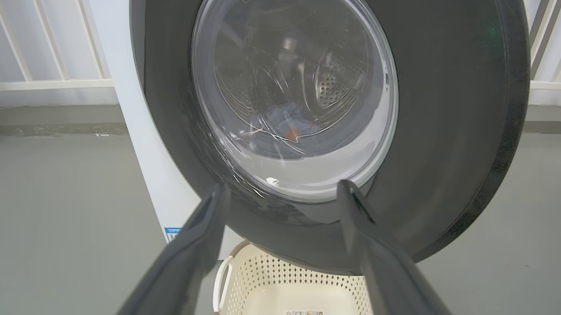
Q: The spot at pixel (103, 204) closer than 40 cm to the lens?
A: No.
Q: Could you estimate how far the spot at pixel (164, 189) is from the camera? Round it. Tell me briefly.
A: 53 cm.
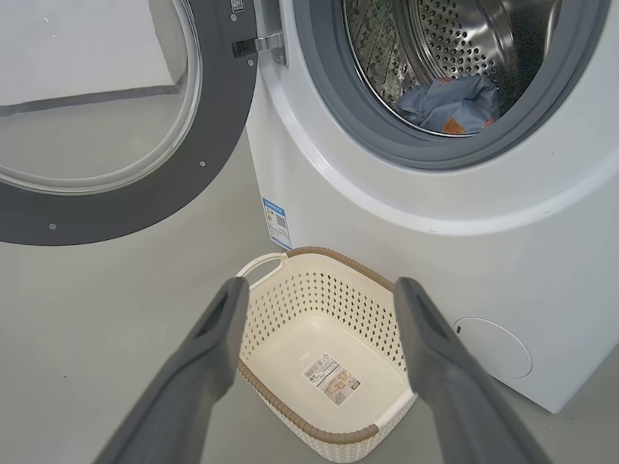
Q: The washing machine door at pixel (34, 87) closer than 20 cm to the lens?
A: No.
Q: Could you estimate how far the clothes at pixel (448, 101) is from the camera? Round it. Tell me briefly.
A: 52 cm.
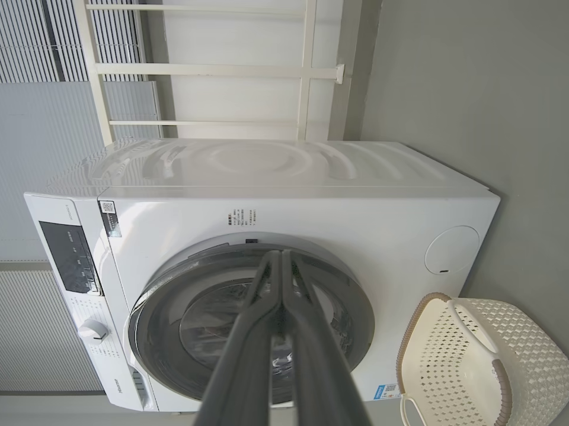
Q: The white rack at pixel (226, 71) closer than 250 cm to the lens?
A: Yes.
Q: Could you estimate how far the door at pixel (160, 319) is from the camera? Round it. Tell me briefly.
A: 47 cm.
